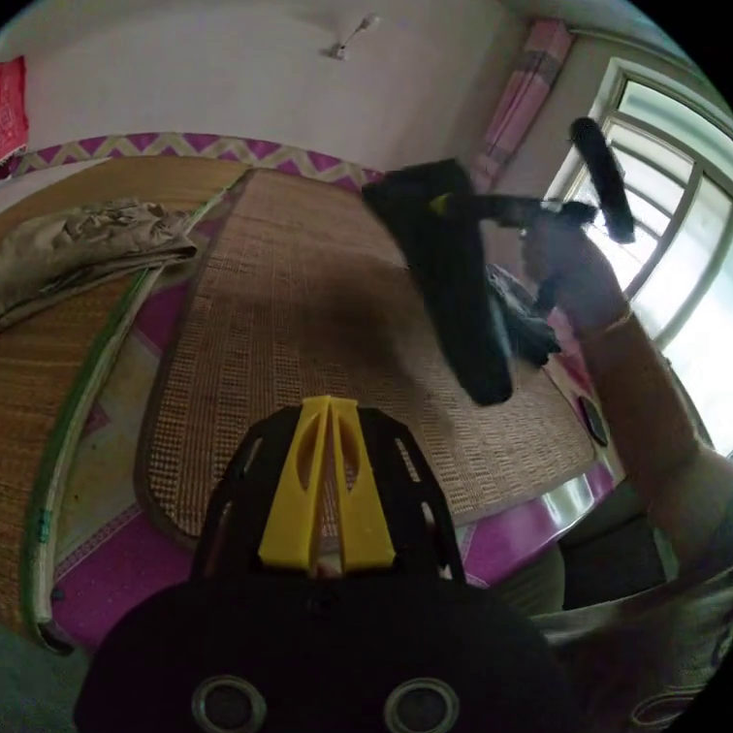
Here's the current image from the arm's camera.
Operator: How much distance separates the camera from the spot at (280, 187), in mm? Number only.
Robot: 1081
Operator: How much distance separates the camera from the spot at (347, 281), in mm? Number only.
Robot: 586
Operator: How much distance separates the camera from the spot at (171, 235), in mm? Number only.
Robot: 377
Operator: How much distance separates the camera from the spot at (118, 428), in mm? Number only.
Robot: 201
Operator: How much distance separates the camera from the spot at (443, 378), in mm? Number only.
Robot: 478
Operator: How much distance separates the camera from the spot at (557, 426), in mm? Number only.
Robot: 550
